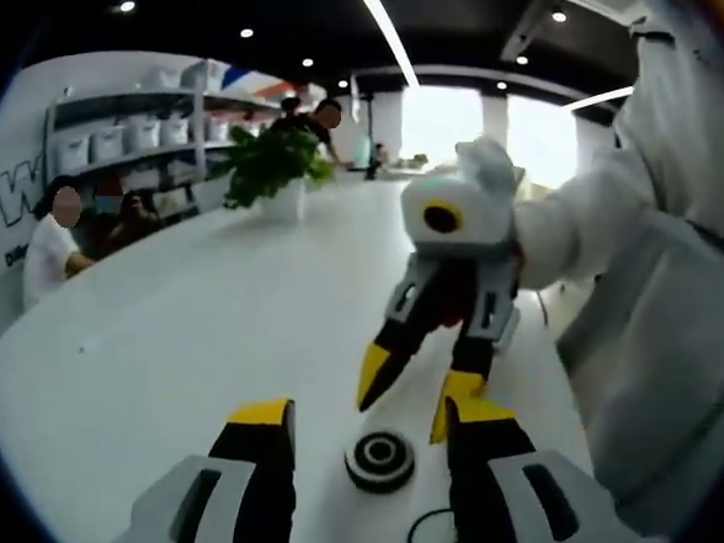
the surface at (207, 282) depth ... 15 inches.
Euclidean distance the surface at (506, 207) to the surface at (190, 216) ... 101 inches.
dist the wheel seen at (381, 461) to the surface at (502, 363) ... 6 inches.
depth reading for the potted plant seen at (270, 163) ... 24 inches.
